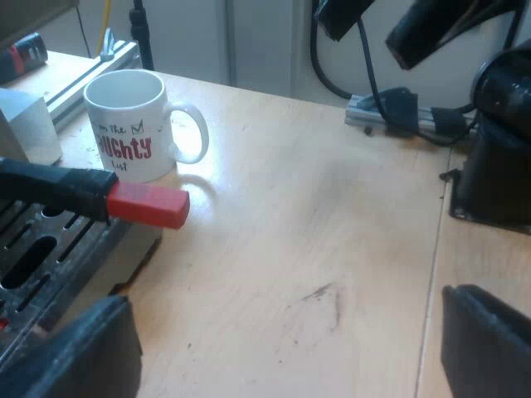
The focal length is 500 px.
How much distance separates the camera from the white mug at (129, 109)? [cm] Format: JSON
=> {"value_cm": 48.3}
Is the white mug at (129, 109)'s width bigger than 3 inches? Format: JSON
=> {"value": true}
